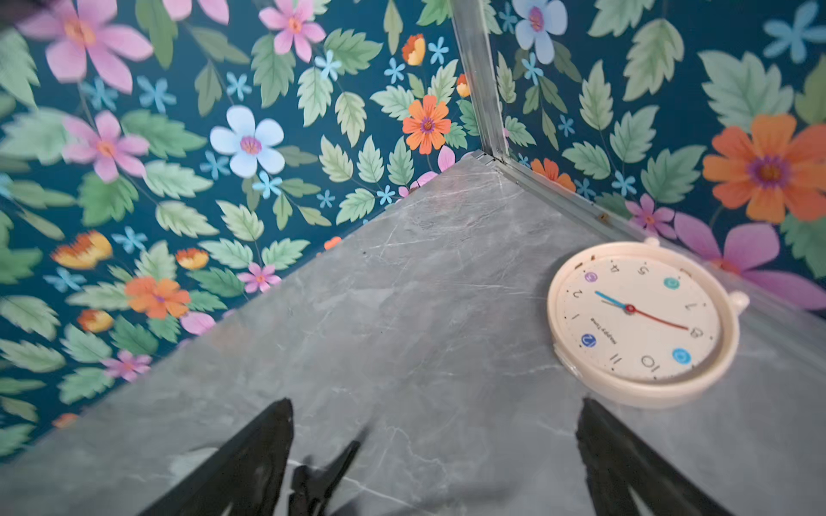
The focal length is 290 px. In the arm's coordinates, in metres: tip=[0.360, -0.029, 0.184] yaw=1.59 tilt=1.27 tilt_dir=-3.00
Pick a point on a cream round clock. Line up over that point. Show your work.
Cream round clock: at (639, 319)
Spot straight below the gripper: (514, 498)
Offset right in the image ≈ 0.119 m
Offset up in the image ≈ 0.093 m
Image right, in the arm's axes = (cos(yaw), sin(yaw)) = (cos(1.59), sin(1.59)) = (-0.019, 1.000)
Image up, in the arm's axes = (-sin(yaw), cos(yaw)) = (-1.000, -0.019)
Move = offset right × image right + offset up × image up = 0.119 × (-0.019, 1.000) + 0.093 × (-1.000, -0.019) = (-0.095, 0.117) m
New position = tip + move = (0.360, -0.029) + (-0.095, 0.117) = (0.265, 0.088) m
Length of the move = √((-0.095)² + 0.117²) = 0.151 m
Already lined up (within 0.02 m)? 0.151 ≥ 0.02, so no
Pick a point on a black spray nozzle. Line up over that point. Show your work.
Black spray nozzle: at (321, 478)
Spot straight below the gripper: (514, 498)
Offset right in the image ≈ -0.161 m
Offset up in the image ≈ 0.016 m
Image right, in the arm's axes = (cos(yaw), sin(yaw)) = (cos(1.59), sin(1.59)) = (-0.019, 1.000)
Image up, in the arm's axes = (-sin(yaw), cos(yaw)) = (-1.000, -0.019)
Move = offset right × image right + offset up × image up = -0.161 × (-0.019, 1.000) + 0.016 × (-1.000, -0.019) = (-0.013, -0.161) m
New position = tip + move = (0.360, -0.029) + (-0.013, -0.161) = (0.347, -0.190) m
Length of the move = √((-0.013)² + (-0.161)²) = 0.162 m
Already lined up (within 0.02 m)? 0.162 ≥ 0.02, so no
